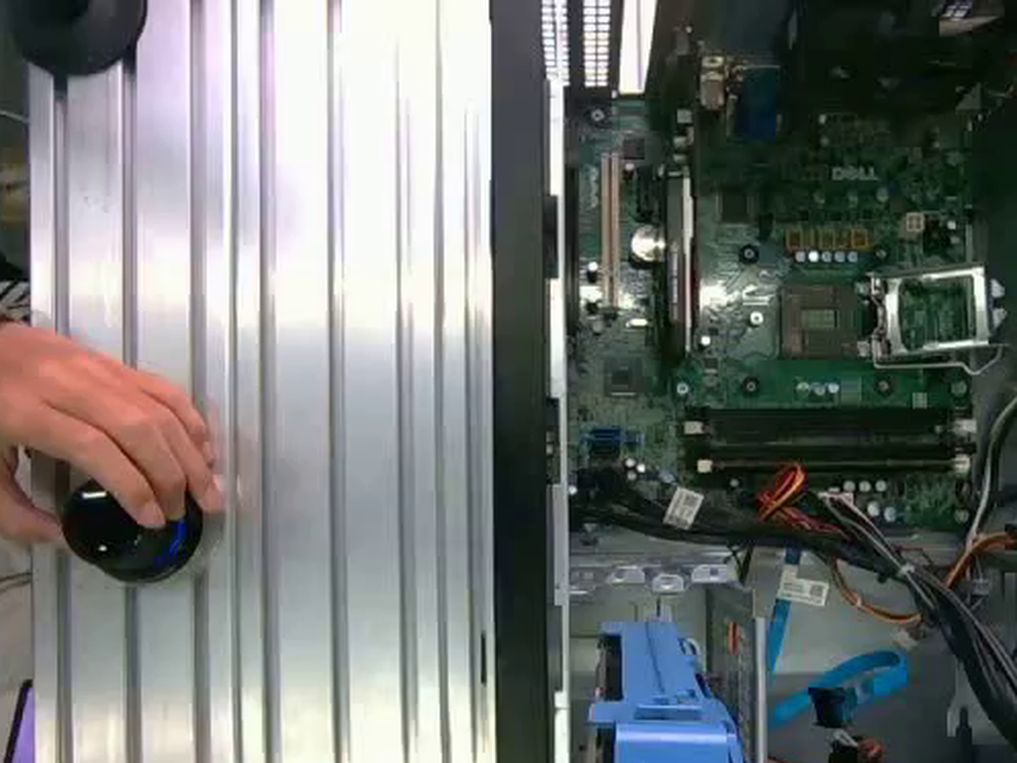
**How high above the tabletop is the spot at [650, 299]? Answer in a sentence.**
It's 0.8 inches up.

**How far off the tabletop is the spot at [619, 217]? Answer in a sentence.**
It's 0.9 inches up.

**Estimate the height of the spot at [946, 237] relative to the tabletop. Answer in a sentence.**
Its height is 0.7 inches.

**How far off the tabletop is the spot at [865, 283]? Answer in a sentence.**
It's 0.7 inches up.

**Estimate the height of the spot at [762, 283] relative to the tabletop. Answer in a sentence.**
Its height is 0.6 inches.

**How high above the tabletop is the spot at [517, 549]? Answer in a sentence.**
Its height is 6.9 inches.

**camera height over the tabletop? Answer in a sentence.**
It's 18.5 inches up.

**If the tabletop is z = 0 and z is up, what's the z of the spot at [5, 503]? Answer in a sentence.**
Its height is 2.1 inches.

